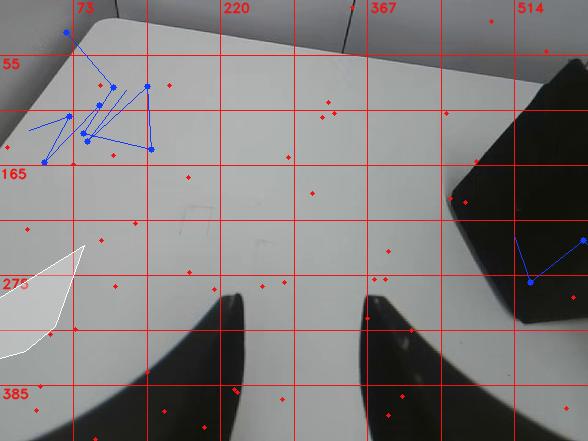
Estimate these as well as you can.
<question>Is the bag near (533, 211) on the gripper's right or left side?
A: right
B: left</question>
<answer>A: right</answer>
